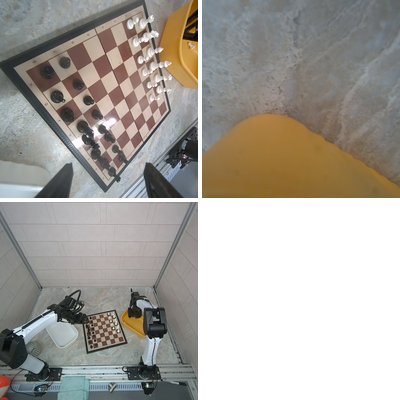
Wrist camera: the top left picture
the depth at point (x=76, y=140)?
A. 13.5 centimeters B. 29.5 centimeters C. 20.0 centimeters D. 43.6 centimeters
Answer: C. 20.0 centimeters
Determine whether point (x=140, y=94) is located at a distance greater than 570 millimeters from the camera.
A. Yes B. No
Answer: B. No
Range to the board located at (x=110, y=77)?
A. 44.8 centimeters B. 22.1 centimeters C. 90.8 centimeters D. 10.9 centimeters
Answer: B. 22.1 centimeters
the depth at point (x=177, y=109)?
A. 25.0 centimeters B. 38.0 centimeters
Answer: B. 38.0 centimeters
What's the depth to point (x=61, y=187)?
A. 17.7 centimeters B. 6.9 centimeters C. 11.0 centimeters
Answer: B. 6.9 centimeters
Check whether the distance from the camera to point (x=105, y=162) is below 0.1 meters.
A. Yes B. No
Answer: B. No
